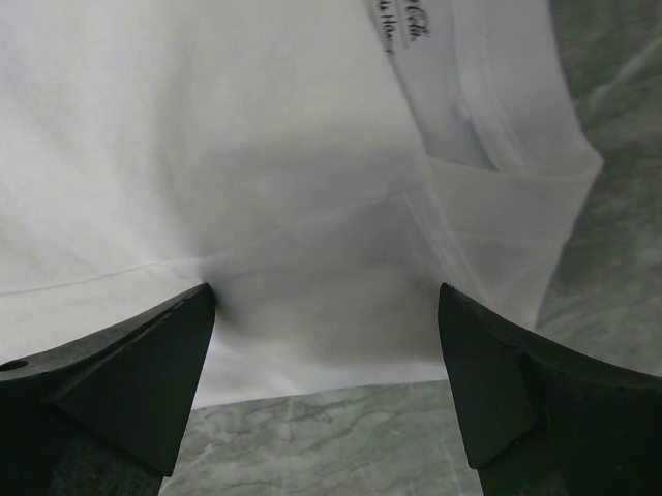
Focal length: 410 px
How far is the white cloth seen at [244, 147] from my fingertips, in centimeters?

5.9 cm

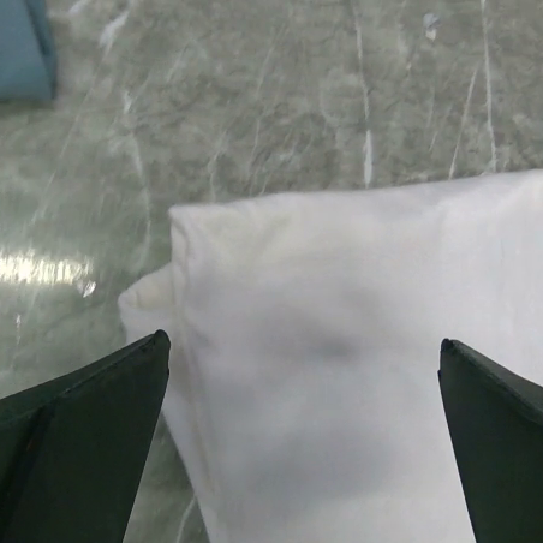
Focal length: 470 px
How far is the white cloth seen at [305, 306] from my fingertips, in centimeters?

8.8 cm

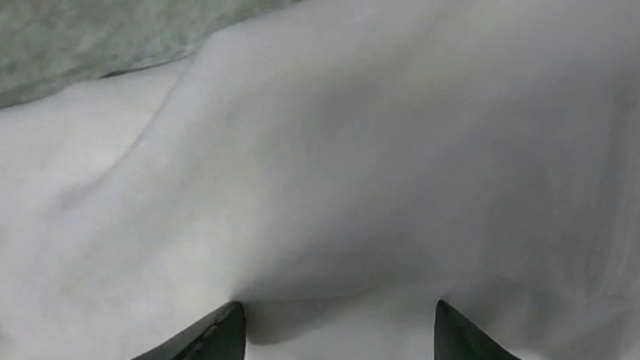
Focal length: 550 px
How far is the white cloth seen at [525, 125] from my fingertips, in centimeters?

6.9 cm

